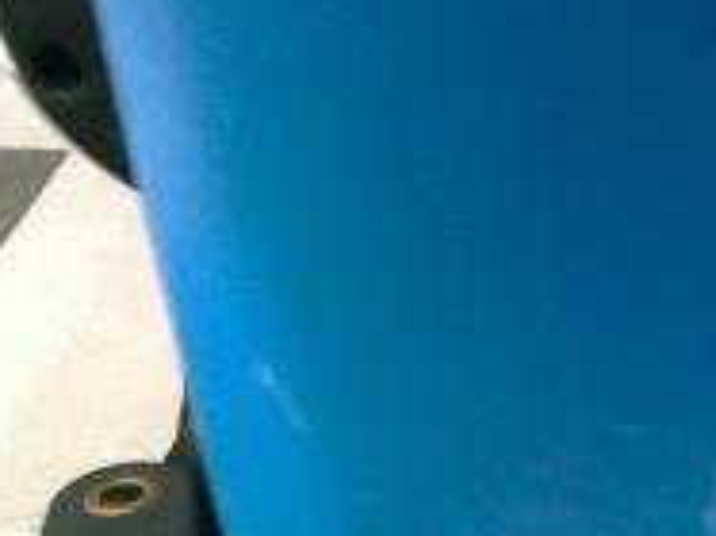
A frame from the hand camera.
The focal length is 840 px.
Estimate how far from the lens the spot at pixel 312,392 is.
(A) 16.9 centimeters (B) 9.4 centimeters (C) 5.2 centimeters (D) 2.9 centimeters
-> C
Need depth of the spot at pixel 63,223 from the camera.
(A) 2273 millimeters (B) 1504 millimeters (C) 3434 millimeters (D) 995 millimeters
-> B
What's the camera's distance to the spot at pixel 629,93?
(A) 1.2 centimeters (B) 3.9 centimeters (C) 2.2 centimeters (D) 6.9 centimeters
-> B
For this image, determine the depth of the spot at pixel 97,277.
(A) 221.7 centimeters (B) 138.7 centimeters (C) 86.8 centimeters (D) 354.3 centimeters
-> B
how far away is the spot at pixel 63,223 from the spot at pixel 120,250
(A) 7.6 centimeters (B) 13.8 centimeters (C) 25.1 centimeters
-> B
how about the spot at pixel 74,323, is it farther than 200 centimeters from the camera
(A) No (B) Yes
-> A
